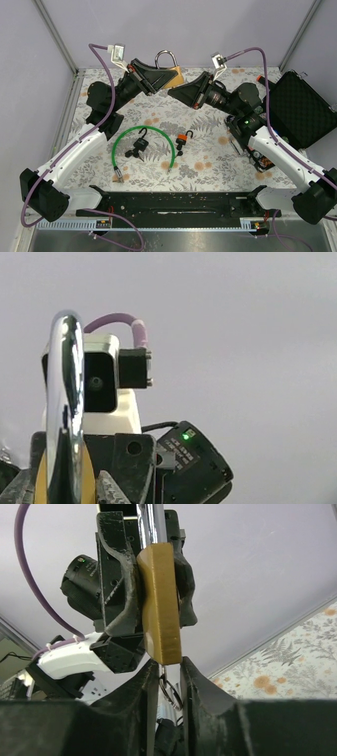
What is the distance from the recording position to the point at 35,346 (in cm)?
74.3

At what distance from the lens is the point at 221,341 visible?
77.6cm

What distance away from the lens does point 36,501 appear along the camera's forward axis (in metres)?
0.100

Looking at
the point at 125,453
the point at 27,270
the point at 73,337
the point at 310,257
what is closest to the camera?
the point at 73,337

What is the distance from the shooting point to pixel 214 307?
768mm

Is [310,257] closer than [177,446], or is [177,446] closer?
[177,446]

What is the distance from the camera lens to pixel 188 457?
0.309 m

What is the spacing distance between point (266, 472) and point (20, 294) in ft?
1.789

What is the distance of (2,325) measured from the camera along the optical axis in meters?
0.732

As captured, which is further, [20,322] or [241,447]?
[241,447]

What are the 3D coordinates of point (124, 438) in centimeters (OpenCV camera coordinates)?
(-2.3, 3.1, 22.2)

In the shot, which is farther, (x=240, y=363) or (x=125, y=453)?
(x=240, y=363)

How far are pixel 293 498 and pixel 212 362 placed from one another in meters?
0.295

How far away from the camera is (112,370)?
24.1 centimetres

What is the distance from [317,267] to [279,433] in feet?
0.920

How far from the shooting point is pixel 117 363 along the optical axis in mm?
242

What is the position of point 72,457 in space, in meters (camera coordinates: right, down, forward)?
(-0.021, 0.018, 0.092)

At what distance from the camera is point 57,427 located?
0.305 feet

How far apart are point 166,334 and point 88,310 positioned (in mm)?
140

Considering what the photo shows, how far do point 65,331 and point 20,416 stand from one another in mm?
704

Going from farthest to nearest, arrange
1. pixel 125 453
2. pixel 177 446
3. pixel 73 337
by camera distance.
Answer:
1. pixel 177 446
2. pixel 125 453
3. pixel 73 337

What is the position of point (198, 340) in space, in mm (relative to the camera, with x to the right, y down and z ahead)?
(47, -63, 771)

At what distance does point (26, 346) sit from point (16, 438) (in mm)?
176
